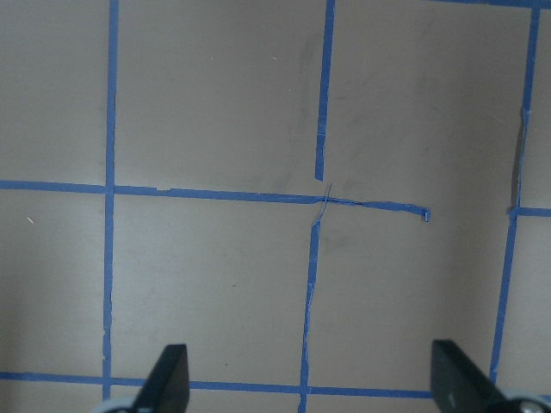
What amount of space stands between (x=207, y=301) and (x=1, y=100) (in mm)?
336

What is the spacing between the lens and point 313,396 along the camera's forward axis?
503 mm

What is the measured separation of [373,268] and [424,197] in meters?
0.105

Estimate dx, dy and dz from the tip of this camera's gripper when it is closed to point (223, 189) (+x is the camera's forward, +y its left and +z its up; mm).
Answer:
(313, 75, 80)

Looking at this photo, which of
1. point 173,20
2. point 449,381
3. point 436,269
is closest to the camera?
point 449,381

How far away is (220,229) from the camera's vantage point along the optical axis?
18.85 inches

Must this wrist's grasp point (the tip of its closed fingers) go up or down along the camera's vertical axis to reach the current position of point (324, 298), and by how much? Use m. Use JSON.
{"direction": "down", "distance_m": 0.053}

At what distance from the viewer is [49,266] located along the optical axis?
0.480m

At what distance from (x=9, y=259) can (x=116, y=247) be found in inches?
5.11

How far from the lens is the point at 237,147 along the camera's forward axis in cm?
46.8

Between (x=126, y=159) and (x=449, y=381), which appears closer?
(x=449, y=381)

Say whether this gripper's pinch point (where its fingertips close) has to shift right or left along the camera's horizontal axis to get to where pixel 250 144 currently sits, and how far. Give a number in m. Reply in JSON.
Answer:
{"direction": "left", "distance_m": 0.042}

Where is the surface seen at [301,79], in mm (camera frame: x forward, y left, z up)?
(461, -29, 148)

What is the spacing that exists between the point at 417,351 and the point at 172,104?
42.2 centimetres

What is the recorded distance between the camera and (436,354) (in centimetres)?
14.0

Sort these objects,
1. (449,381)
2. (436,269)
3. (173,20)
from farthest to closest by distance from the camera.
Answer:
(436,269)
(173,20)
(449,381)

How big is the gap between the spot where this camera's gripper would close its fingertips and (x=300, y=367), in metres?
0.367

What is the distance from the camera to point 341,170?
1.552ft

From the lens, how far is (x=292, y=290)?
0.488 meters

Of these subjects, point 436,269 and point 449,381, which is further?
point 436,269

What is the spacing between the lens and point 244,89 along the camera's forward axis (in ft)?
1.514

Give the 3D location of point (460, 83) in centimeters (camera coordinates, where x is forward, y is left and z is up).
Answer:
(46.4, -21.4, 14.5)

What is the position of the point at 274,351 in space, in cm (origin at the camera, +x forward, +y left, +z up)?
(49.6, 0.3, -17.8)

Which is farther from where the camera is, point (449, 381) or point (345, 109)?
point (345, 109)

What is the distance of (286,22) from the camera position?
0.454m

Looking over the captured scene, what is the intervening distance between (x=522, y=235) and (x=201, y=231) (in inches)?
15.32

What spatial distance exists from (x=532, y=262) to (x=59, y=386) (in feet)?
1.985
